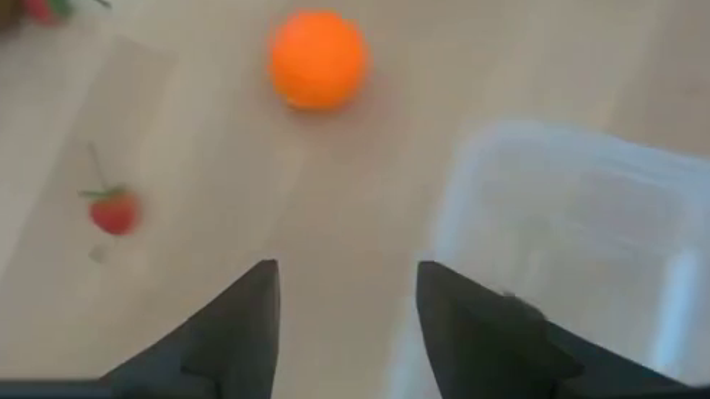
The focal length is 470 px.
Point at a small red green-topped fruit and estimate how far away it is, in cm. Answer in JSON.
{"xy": [51, 7], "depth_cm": 28.4}
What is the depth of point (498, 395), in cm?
6.9
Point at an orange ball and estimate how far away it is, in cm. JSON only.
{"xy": [316, 45], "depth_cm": 23.6}
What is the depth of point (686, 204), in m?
0.237
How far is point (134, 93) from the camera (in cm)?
27.6
